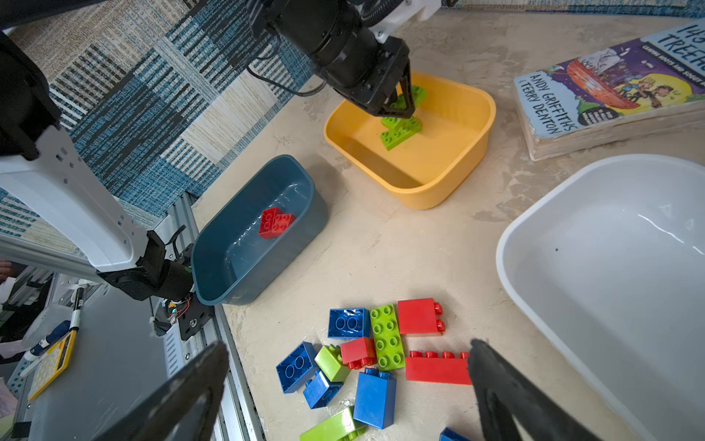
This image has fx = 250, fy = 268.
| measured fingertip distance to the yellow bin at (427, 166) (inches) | 13.2 |
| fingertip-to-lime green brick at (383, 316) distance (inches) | 8.7 |
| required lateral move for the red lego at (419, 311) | right |
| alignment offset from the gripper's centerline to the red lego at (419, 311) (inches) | right by 3.0, down by 4.5 |
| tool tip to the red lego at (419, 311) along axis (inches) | 5.3 |
